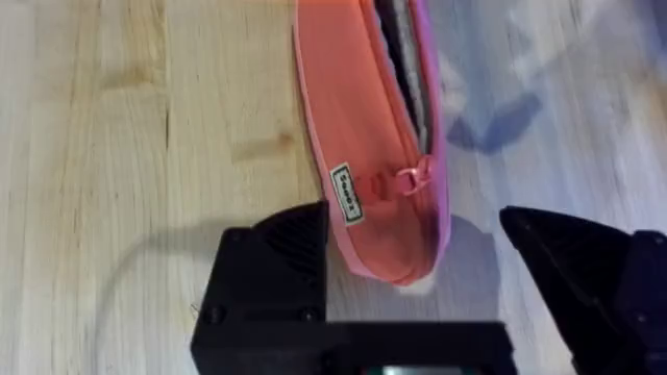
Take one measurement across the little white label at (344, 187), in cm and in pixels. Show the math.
True size ≈ 3.7 cm
Opposite edges: (338, 166), (355, 223)
Size in the image = sqrt((355 - 338)^2 + (223 - 166)^2) = 59 px
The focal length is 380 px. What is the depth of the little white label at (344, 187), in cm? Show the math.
Distance from the camera = focal length * true size / size in the image = 380 * 3.7 / 59 = 23.8 cm
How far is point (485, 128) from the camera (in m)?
0.298
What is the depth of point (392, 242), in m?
0.215
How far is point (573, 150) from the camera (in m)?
0.301
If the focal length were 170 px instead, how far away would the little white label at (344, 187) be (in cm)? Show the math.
Distance from the camera = focal length * true size / size in the image = 170 * 3.7 / 59 = 10.7 cm
